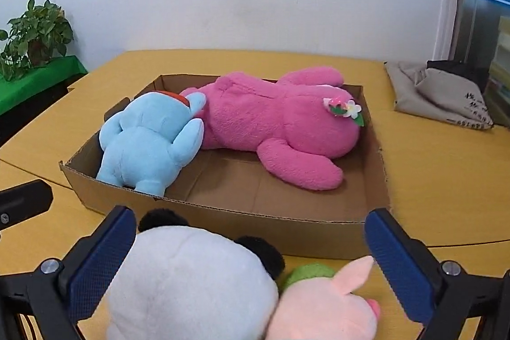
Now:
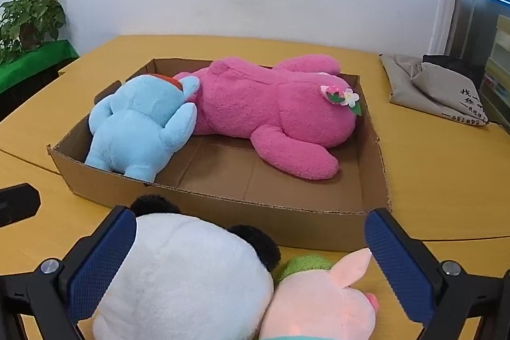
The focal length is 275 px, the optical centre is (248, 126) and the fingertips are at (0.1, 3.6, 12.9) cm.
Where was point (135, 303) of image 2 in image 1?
[145, 311]
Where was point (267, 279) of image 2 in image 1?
[271, 287]
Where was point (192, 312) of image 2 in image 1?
[199, 319]
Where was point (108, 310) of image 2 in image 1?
[121, 317]
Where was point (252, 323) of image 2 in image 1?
[257, 329]
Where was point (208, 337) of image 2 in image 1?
out of view
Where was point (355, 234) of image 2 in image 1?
[358, 242]
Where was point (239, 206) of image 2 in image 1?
[245, 217]
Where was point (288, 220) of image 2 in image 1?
[293, 230]
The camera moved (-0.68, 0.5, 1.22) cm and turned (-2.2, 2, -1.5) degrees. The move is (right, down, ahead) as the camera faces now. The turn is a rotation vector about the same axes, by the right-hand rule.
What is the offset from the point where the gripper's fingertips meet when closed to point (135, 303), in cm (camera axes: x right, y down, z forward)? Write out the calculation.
Match in image 1: (145, 311)
Lens distortion: too large to triangulate
Depth by eye ≈ 16.7 cm
Right of the camera ≈ -8.8 cm
Down from the camera ≈ 13.7 cm
From the fingertips = (right, down, depth) - fingertips = (-8.8, 13.7, 16.7) - (0.1, 3.6, 12.9) = (-8.9, 10.1, 3.8) cm
Between the fingers? no
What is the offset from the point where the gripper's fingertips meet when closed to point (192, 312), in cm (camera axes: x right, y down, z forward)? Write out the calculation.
Match in image 1: (199, 319)
Lens distortion: too large to triangulate
Depth by eye ≈ 17.0 cm
Right of the camera ≈ -4.3 cm
Down from the camera ≈ 14.0 cm
From the fingertips = (right, down, depth) - fingertips = (-4.3, 14.0, 17.0) - (0.1, 3.6, 12.9) = (-4.4, 10.4, 4.1) cm
Between the fingers? no
